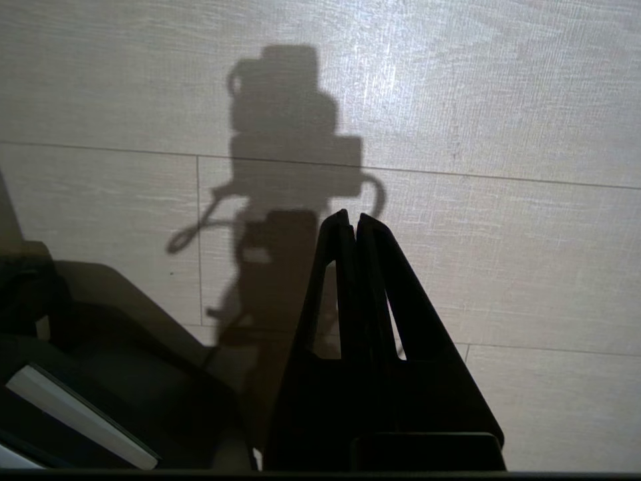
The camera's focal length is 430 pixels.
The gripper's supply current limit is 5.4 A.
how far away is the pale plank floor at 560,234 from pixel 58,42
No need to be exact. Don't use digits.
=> Five hundred thirty-two millimetres.
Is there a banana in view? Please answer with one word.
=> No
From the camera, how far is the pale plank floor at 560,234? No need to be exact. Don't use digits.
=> Four hundred fifty-two millimetres.
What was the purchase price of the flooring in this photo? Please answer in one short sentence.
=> The price of the flooring cannot be determined from the photo.
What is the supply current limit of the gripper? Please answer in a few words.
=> 5.4 A
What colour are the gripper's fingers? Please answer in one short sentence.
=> The gripper's fingers are black.
